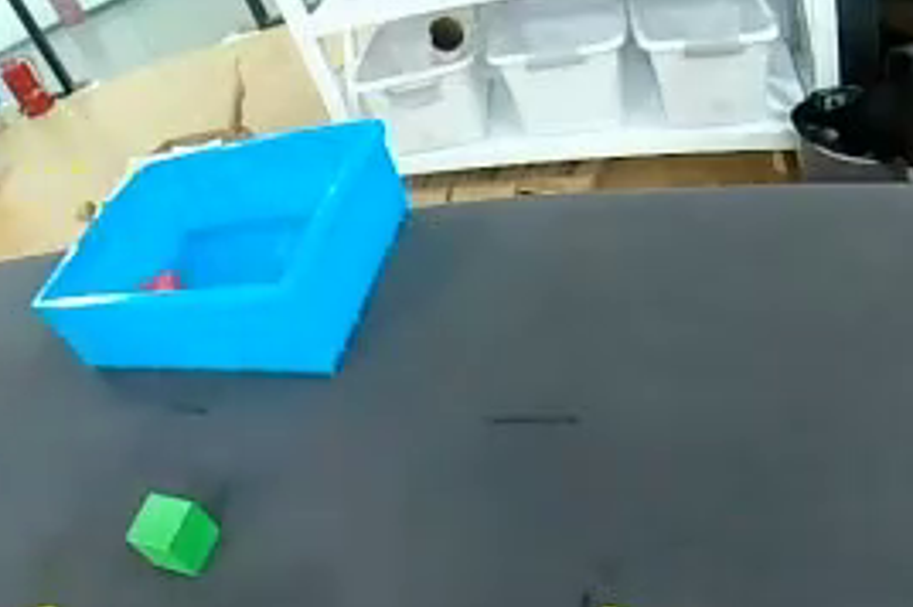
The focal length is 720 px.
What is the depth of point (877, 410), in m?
0.262
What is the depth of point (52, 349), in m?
0.563
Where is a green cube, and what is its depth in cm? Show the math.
Position in the image: (178, 533)
Opposite edges: (138, 515), (212, 552)
Size in the image = sqrt((212 - 138)**2 + (552 - 515)**2) = 83 px
Real size ~ 4.2 cm
Depth = focal length * real size / size in the image = 720 * 4.2 / 83 = 36.4 cm
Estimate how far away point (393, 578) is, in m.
0.312
